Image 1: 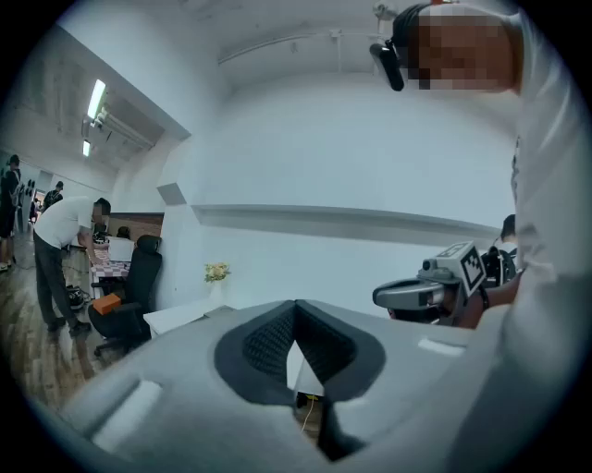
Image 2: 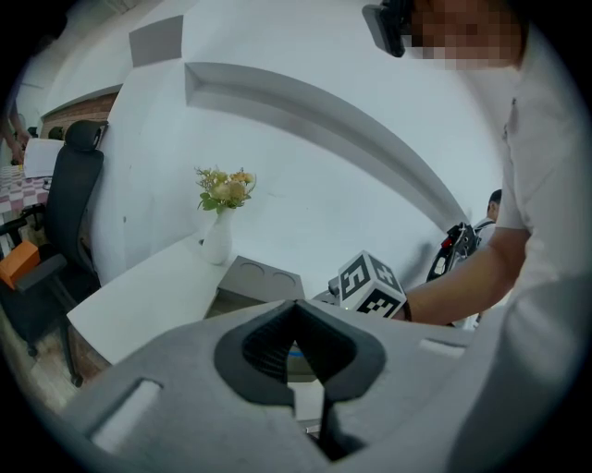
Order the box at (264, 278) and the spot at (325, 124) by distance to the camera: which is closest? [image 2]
Of the box at (264, 278) and the spot at (325, 124), the one in front from the camera's view is the box at (264, 278).

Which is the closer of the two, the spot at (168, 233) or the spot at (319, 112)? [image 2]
For the spot at (168, 233) versus the spot at (319, 112), closer to the camera is the spot at (319, 112).

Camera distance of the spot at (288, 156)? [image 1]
The range from the camera to the spot at (288, 156) is 83.9 cm.

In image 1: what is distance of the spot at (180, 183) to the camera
Judging by eye, the spot at (180, 183) is 92.9 cm from the camera.

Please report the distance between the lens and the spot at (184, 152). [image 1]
The camera's distance to the spot at (184, 152) comes out to 94.5 cm.

